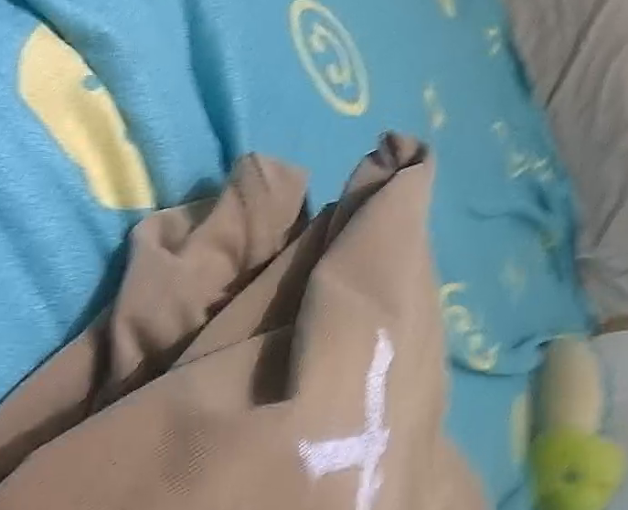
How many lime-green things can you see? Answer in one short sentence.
I can see one lime-green thing.
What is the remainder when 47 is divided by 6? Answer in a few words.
The remainder is 5
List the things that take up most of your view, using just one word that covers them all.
Fabrics
Work out which of the spot located at x=620, y=111 and the spot at x=36, y=100 is closer to the camera.
spot at x=36, y=100
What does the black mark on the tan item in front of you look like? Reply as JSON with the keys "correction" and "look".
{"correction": "The mark is white, not black", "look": "a long stroke with a shorter stroke joining it from the side"}
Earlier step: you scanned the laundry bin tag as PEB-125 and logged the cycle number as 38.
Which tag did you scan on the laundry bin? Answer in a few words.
Tag PEB-125
